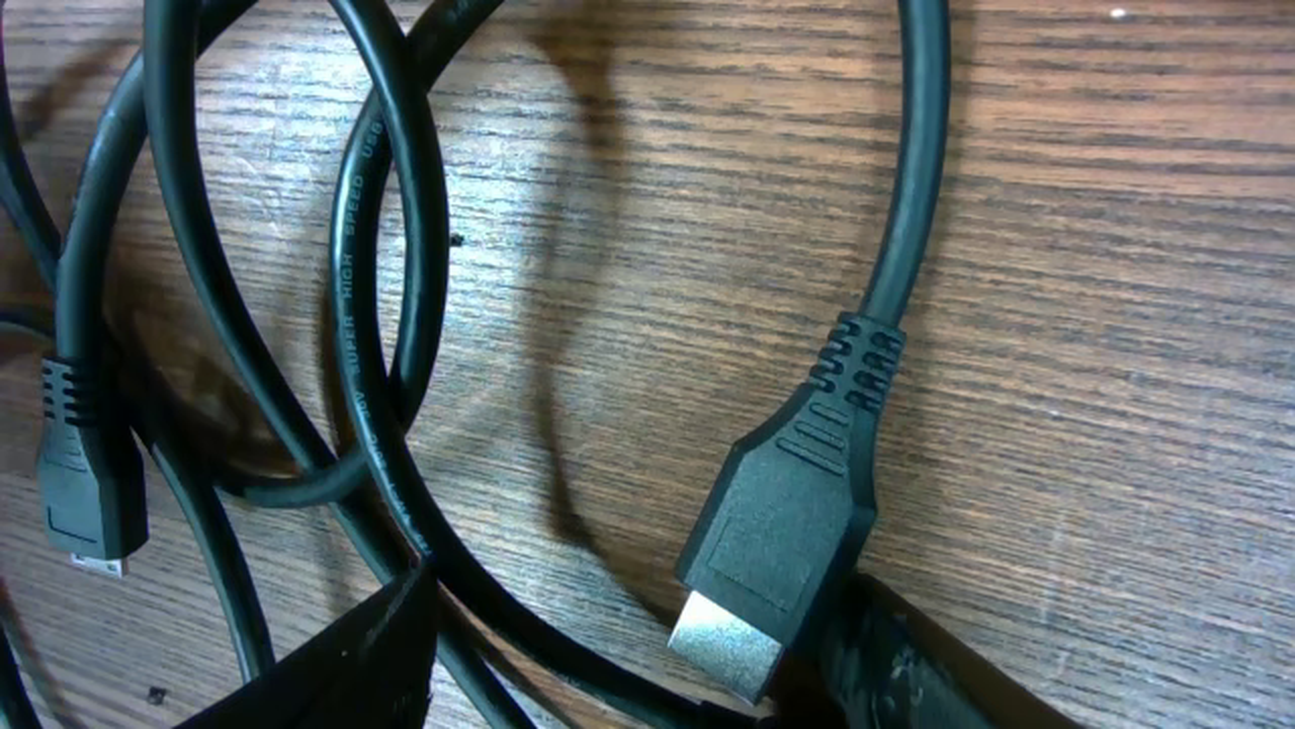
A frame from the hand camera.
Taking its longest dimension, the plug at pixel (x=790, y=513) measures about 5.3 centimetres.
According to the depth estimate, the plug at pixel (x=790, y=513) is 8.6 centimetres from the camera.
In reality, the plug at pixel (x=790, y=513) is 2.0 centimetres wide.
